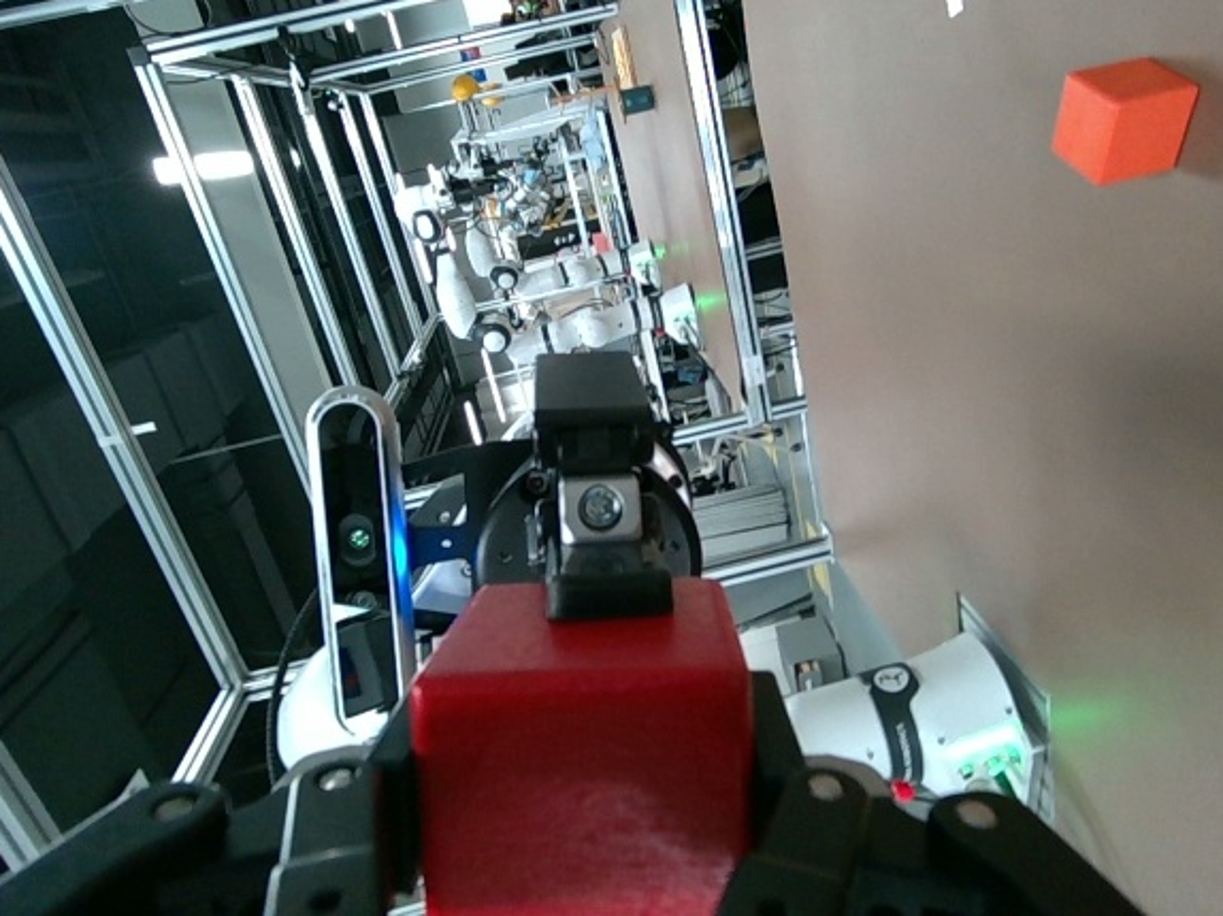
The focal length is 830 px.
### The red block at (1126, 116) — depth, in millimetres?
443

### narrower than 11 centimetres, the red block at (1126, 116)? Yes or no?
Yes

